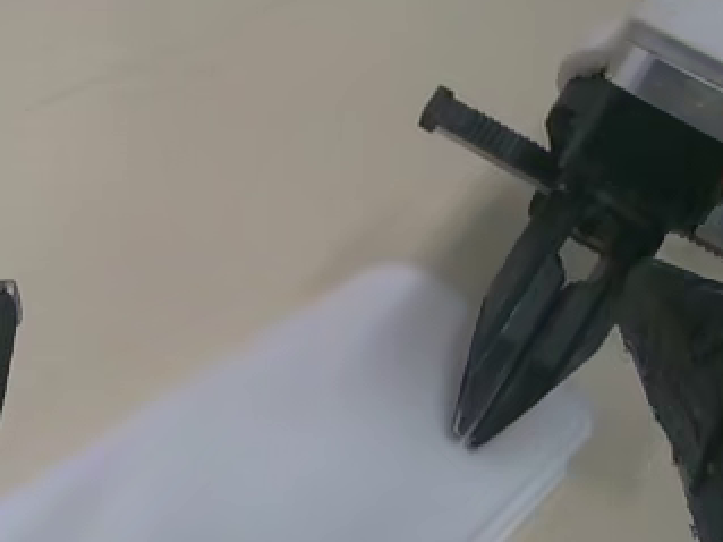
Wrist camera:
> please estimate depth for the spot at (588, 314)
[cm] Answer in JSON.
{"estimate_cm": 25.5}
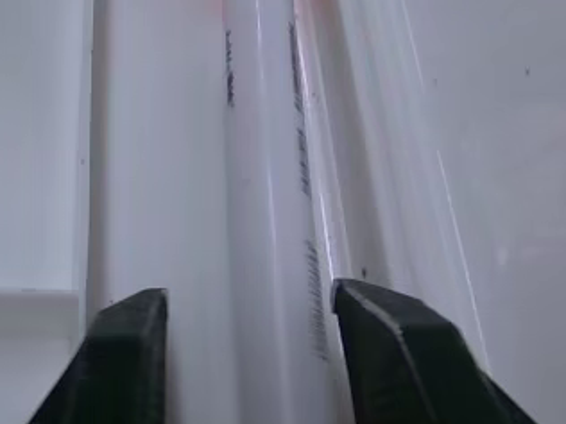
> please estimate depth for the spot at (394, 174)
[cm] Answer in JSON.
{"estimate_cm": 13.2}
